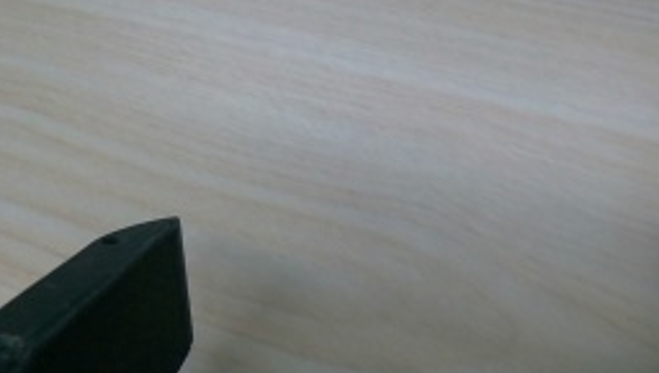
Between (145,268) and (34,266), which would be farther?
(34,266)

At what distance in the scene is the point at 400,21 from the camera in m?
0.132

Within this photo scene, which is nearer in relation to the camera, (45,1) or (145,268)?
(145,268)

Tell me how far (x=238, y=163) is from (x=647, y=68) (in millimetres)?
92

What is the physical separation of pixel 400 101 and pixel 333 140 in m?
0.017

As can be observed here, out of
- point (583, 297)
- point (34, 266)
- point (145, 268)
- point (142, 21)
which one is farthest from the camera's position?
point (142, 21)

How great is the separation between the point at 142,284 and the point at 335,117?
62 mm

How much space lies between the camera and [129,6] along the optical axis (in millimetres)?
146

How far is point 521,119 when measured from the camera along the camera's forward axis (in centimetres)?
11.6

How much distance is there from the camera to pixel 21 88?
0.459ft

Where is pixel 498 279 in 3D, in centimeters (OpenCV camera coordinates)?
(3.2, 1.8, 10.3)

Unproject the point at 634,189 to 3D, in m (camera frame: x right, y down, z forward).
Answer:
(0.062, 0.000, 0.106)

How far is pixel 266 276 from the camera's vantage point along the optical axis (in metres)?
0.111

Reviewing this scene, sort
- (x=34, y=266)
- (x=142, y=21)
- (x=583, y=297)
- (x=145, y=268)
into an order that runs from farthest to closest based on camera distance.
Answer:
(x=142, y=21), (x=34, y=266), (x=583, y=297), (x=145, y=268)

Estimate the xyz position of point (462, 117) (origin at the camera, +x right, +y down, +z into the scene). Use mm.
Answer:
(29, -15, 119)

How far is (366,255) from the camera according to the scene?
0.359ft

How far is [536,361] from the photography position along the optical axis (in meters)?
0.096

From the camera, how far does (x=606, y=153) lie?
0.361ft

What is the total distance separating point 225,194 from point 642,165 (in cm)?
8.6

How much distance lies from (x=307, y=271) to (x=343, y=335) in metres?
0.015

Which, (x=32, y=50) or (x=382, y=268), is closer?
(x=382, y=268)

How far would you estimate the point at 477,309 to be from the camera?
102mm

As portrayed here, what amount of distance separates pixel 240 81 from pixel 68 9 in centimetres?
5.1
